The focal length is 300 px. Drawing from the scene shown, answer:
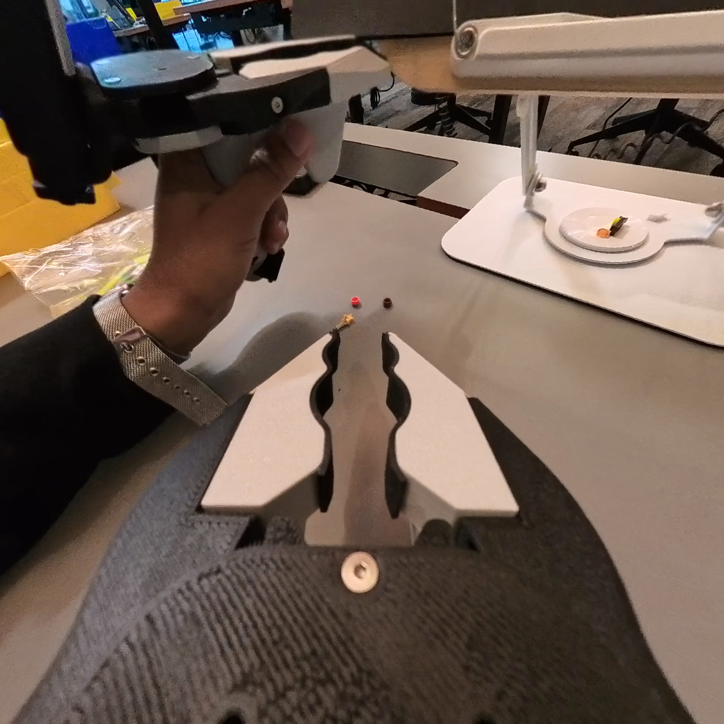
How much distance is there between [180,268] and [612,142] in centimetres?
242.2

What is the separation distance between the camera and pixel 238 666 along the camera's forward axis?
40 mm

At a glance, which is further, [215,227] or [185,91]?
[215,227]

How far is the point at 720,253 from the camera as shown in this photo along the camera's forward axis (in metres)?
0.23

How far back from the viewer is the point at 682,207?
0.867ft

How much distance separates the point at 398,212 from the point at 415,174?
0.300ft

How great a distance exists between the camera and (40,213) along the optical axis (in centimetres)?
36.4

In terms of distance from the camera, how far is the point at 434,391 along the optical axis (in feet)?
0.31

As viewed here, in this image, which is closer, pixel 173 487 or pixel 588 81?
pixel 173 487

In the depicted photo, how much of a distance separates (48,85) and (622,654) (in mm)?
222

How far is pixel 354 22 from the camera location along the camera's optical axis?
0.18 meters

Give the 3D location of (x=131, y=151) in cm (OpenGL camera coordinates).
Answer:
(-42.6, 38.8, -56.0)

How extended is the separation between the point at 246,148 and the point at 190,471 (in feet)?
0.53

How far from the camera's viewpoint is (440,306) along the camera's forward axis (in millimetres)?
242

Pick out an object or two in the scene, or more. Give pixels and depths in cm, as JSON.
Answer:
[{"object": "dark brown round stud", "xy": [387, 302], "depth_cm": 24.8}, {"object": "red round stud", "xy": [355, 301], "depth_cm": 25.2}, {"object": "yellow bin", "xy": [23, 188], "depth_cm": 34.3}, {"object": "grey table", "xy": [509, 391], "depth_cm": 18.9}]

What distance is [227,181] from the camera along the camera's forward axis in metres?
0.16

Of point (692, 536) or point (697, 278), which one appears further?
point (697, 278)

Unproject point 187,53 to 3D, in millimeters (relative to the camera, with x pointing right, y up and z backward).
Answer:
(-85, 151, -149)
